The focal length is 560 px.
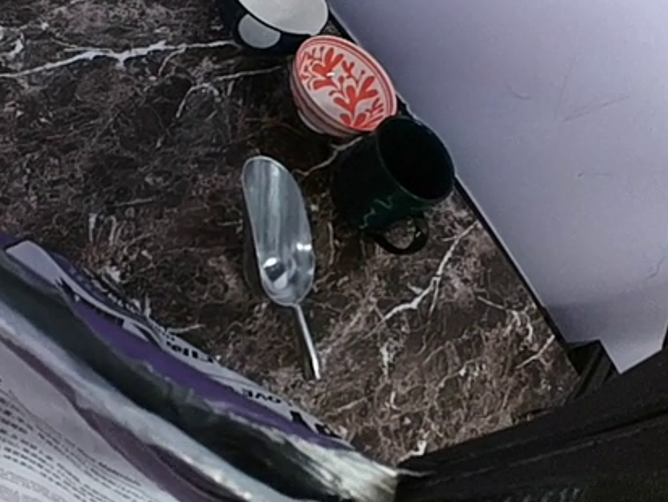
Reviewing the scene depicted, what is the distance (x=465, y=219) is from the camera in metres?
0.62

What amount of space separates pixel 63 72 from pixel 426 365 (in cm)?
42.2

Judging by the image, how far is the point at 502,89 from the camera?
24.25 inches

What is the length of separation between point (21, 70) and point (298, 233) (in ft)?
0.91

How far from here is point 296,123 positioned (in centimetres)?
54.0

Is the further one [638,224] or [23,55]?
[638,224]

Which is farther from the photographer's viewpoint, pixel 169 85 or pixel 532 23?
pixel 532 23

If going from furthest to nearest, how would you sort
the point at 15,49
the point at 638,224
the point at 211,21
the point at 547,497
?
the point at 638,224, the point at 211,21, the point at 15,49, the point at 547,497

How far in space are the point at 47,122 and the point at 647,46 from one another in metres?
0.57

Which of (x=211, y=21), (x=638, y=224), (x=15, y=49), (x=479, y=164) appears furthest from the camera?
(x=479, y=164)

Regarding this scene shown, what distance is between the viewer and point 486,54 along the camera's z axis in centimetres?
60.6

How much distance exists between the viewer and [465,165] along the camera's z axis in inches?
27.31

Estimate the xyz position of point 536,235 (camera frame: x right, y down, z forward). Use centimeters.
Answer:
(25.4, -1.8, 66.9)

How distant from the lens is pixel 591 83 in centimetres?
54.2

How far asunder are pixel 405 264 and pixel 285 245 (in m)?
0.16

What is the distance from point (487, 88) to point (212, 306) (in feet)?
1.37

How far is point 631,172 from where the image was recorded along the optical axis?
0.55m

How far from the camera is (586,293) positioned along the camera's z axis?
65.3cm

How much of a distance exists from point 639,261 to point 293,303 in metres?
0.42

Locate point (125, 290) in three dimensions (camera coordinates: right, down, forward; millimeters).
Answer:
(-153, 30, 389)

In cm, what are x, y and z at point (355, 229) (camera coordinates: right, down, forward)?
(2.0, -2.1, 52.9)

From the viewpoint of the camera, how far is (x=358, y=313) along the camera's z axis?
19.47 inches

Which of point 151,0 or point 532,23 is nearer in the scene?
point 151,0
